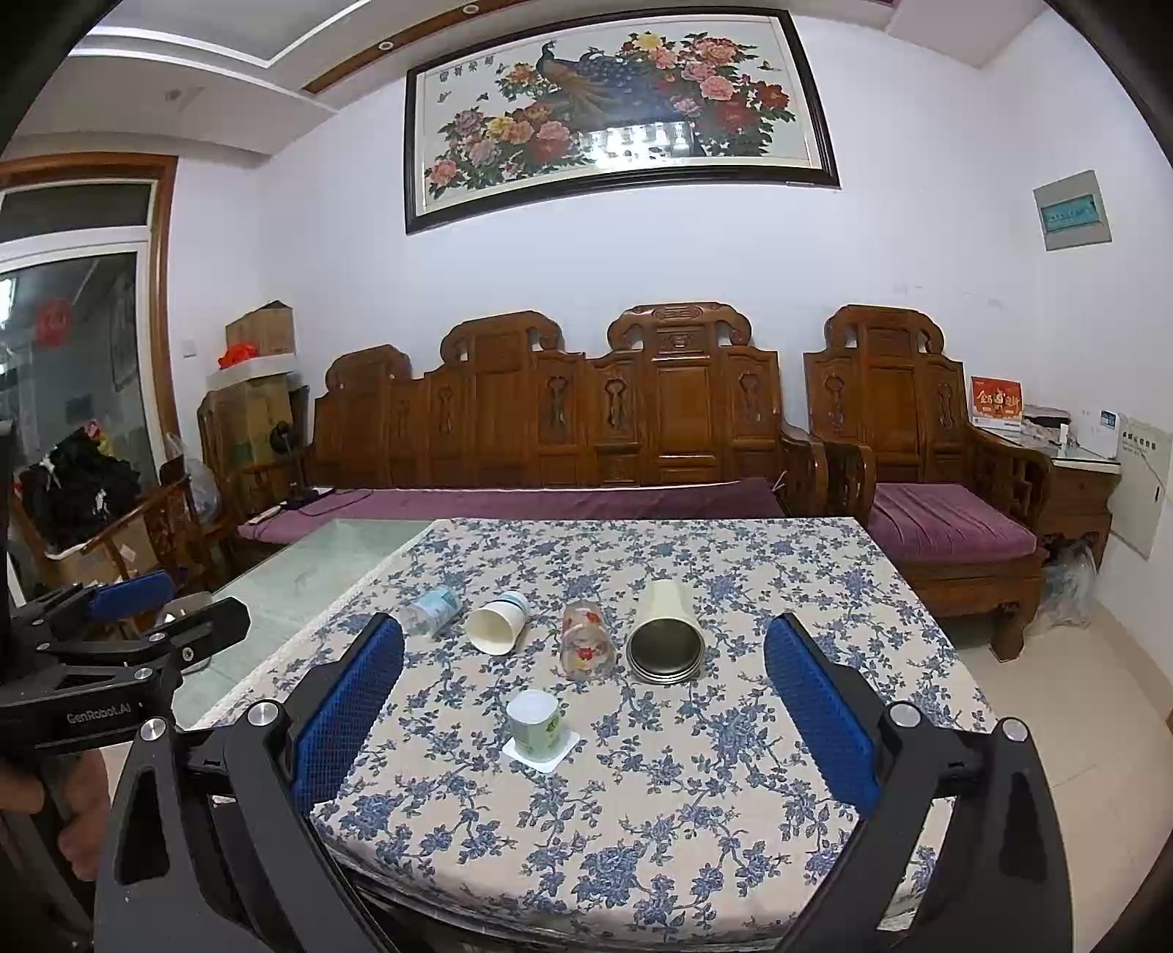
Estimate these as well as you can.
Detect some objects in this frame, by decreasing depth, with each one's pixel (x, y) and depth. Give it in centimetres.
- cardboard box: [270, 328]; 180.5 cm
- cardboard box: [245, 413]; 164.9 cm
- wooden sofa: [682, 393]; 155.5 cm
- purple seat cushion: [753, 497]; 136.0 cm
- wooden armchair: [957, 507]; 103.1 cm
- purple seat cushion: [910, 523]; 96.4 cm
- clear plastic bottle: [429, 613]; 59.7 cm
- white paper cup: [495, 627]; 56.9 cm
- clear glass cup: [587, 650]; 56.0 cm
- white paper cup: [666, 643]; 51.5 cm
- white paper cup: [537, 726]; 37.6 cm

